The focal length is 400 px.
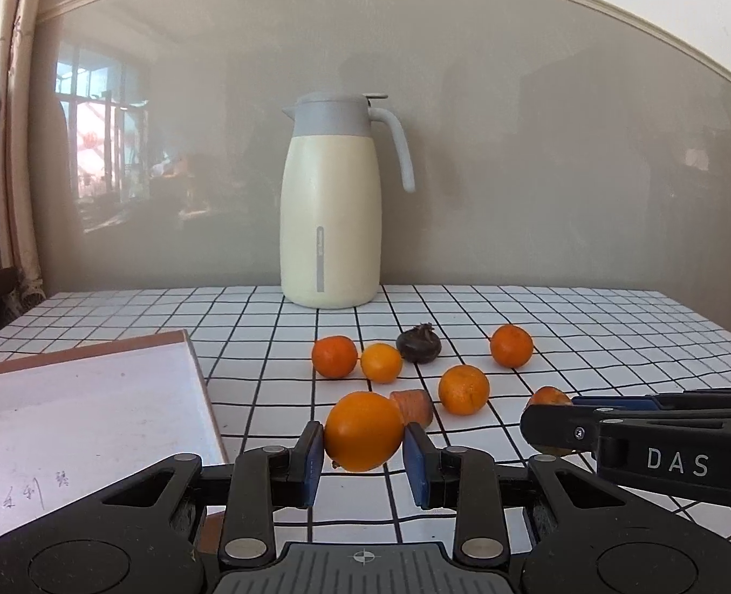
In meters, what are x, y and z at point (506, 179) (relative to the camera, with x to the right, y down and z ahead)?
(0.230, -0.197, 0.618)

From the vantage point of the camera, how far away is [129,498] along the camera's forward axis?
70 mm

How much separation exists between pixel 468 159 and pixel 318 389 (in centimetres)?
45.2

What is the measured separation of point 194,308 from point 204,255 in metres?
0.141

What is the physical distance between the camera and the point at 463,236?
640 millimetres

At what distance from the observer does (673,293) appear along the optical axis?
2.315 feet

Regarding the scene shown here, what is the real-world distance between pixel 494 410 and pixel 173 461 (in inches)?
10.73

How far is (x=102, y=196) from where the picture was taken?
22.44 inches

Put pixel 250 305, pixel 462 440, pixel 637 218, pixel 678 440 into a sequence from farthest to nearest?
pixel 637 218 → pixel 250 305 → pixel 462 440 → pixel 678 440

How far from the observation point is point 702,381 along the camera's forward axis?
0.335 m

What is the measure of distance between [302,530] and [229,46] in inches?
25.43

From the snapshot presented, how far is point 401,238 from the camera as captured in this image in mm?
633

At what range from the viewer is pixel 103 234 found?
0.589 m

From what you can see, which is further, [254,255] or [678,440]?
[254,255]

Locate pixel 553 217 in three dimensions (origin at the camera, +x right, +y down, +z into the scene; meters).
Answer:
(0.326, -0.144, 0.642)

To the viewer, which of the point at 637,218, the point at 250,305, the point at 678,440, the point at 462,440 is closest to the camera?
the point at 678,440

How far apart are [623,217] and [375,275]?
508 millimetres

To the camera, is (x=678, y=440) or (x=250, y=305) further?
(x=250, y=305)

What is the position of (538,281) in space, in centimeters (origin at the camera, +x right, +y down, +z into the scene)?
(30.6, -3.2, 67.2)

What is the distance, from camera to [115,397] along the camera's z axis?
0.286 metres

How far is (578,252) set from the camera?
0.662 m

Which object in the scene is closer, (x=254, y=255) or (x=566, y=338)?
(x=566, y=338)

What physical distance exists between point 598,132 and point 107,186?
857 mm
